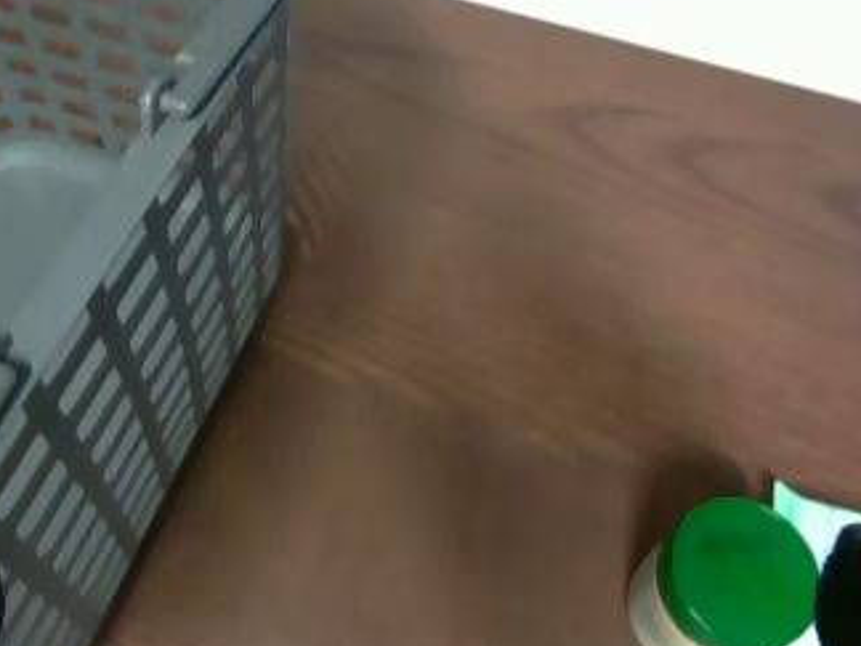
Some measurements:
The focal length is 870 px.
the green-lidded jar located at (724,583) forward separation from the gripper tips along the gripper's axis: 0.20 meters
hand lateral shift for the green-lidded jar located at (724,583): 0.14 meters right
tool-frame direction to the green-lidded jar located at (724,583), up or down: down
